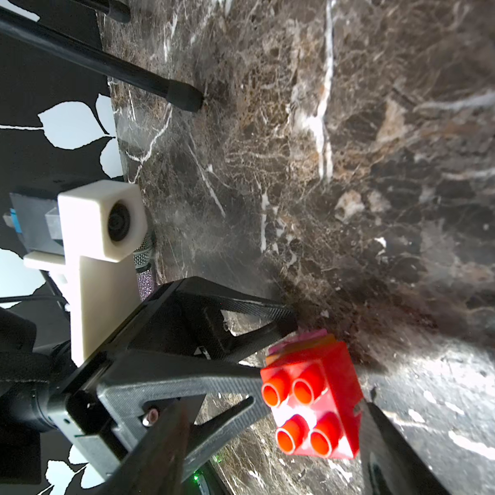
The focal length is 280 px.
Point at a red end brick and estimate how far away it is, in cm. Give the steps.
Position in the image: (309, 407)
Opposite edges: (274, 418), (362, 394)
Span in the image = √((362 - 274)² + (418 - 394)²) = 91 px
Physical span ≈ 3.8 cm
Depth = focal length · physical span / span in the image = 280 · 3.8 / 91 = 11.7 cm
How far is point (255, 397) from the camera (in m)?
0.125
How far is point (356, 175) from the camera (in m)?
0.127
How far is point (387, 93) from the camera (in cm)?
11.0
